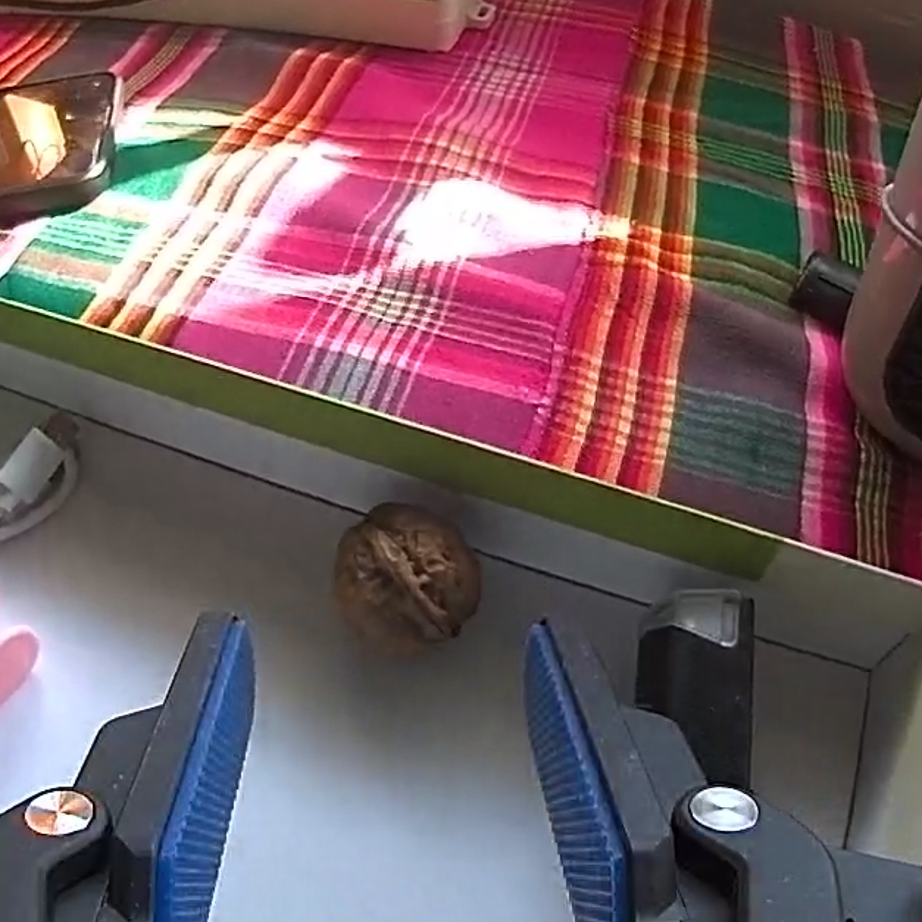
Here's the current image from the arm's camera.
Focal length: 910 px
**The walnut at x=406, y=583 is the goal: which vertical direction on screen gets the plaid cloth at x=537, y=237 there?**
down

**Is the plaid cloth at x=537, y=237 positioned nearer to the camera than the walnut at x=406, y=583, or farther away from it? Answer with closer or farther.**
farther

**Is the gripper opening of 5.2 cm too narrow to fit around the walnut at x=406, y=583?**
nope

